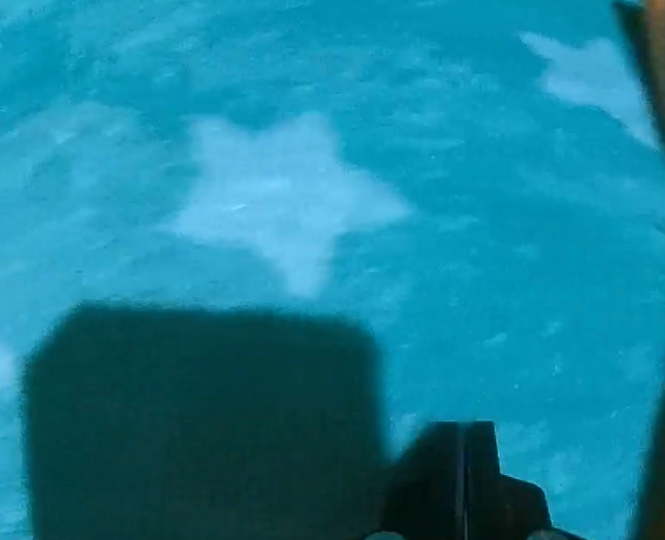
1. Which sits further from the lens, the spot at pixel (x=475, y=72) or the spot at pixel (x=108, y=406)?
The spot at pixel (x=475, y=72).
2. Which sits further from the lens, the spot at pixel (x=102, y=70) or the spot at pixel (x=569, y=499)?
The spot at pixel (x=102, y=70).
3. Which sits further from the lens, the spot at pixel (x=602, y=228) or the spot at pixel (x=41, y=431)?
The spot at pixel (x=602, y=228).
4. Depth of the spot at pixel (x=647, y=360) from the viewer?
13.0 cm.
